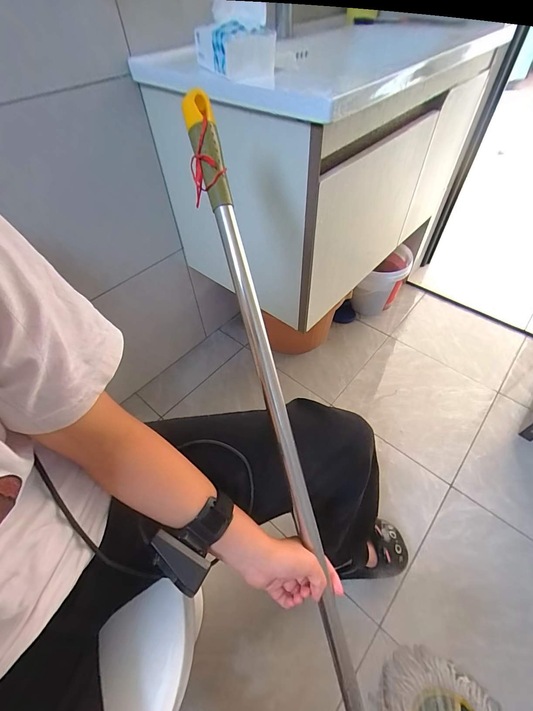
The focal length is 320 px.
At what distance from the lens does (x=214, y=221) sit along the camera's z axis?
2.489ft

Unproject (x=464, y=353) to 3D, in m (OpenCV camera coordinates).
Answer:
(0.735, -0.006, 1.188)

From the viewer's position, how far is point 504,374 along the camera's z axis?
113.4 centimetres

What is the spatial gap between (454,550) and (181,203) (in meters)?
1.113

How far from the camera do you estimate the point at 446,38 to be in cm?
52.3

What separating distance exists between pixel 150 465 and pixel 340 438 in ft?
0.883

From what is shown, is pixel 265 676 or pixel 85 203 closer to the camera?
pixel 265 676

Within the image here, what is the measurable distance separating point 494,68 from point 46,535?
1.257 meters

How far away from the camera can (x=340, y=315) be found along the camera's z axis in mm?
1285

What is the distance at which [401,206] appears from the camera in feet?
2.796

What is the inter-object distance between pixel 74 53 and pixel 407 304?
1246 mm

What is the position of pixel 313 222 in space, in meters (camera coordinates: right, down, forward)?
(0.084, -0.237, 0.570)

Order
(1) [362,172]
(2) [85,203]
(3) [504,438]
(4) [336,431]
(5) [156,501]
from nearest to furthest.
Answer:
(5) [156,501], (4) [336,431], (1) [362,172], (2) [85,203], (3) [504,438]

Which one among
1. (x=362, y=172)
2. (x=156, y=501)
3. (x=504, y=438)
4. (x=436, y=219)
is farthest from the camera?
(x=436, y=219)

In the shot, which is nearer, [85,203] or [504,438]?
[85,203]

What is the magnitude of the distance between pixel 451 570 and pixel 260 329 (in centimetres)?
83.3

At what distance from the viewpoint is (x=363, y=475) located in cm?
46.1

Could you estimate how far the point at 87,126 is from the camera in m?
0.726

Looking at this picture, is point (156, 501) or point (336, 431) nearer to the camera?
point (156, 501)

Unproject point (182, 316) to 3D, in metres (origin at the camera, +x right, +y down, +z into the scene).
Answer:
(-0.317, -0.150, 1.218)

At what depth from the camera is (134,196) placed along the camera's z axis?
2.719 feet

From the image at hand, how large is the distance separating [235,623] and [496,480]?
0.799 meters

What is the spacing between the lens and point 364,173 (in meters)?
0.631
